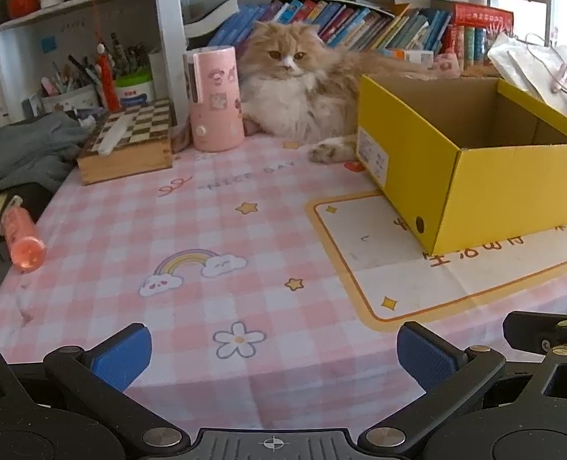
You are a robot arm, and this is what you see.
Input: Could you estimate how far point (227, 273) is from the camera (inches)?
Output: 13.8 in
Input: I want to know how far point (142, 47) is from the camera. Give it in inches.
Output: 33.0 in
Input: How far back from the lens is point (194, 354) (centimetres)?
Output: 27.2 cm
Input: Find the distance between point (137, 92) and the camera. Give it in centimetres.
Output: 74.3 cm
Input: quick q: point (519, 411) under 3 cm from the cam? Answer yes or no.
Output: No
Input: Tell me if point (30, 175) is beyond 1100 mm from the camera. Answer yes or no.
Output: No
